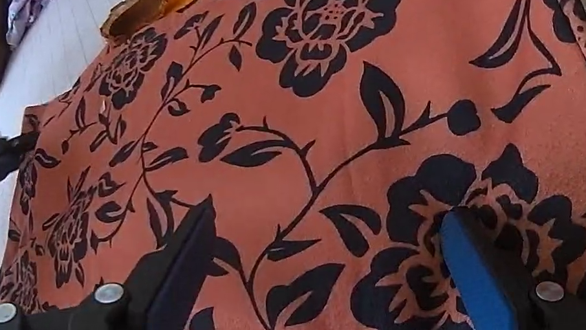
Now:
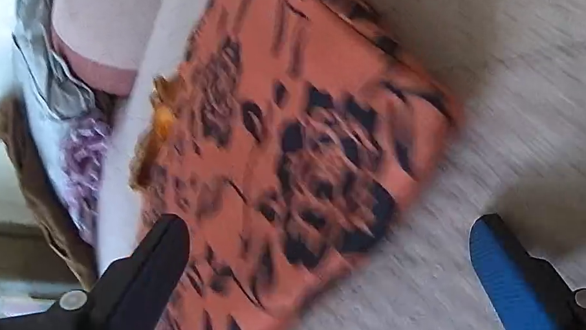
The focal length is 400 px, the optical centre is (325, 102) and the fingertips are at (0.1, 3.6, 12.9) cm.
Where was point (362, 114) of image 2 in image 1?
[568, 232]
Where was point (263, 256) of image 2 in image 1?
[310, 278]
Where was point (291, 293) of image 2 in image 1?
out of view
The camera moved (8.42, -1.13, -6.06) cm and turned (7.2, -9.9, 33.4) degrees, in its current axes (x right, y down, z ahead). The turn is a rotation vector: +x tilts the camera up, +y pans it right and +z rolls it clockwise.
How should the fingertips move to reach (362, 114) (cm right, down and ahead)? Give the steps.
Match in image 1: (568, 232)
Lens distortion: too large to triangulate
Estimated depth ≈ 14.4 cm
Right of the camera = (x - centre x) * depth / focal length = (362 - 325) * 14.4 / 400 = 1.3 cm
Down from the camera = (y - centre y) * depth / focal length = (114 - 102) * 14.4 / 400 = 0.4 cm
Offset = (right, down, depth) - fingertips = (1.3, 0.4, 14.4) - (0.1, 3.6, 12.9) = (1.2, -3.2, 1.5) cm
Would closing now pinch that exact spot? no
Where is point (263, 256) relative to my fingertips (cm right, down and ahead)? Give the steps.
Match in image 1: (310, 278)
Lens distortion: noticeable, but triangulation still works here
Corrected for the turn = (310, 278) rotated by (-7.2, 9.9, -33.4) degrees = (502, 302)
Parallax in x = 502 - 263 = 239 px
Pixels from centre = 502 - 325 = 177 px
Depth = (focal length * move right - pixels from centre * move ahead) / parallax = (400 * 8.42 - 177 * (-6.06)) / 239 = (3368 - (-1072.62)) / 239 = 4440.62 / 239 = 18.6 cm
Right of the camera ≈ -3.1 cm
Down from the camera ≈ 7.6 cm
Offset = (right, down, depth) - fingertips = (-3.1, 7.6, 18.6) - (0.1, 3.6, 12.9) = (-3.2, 4.0, 5.7) cm
Would closing now pinch that exact spot? no
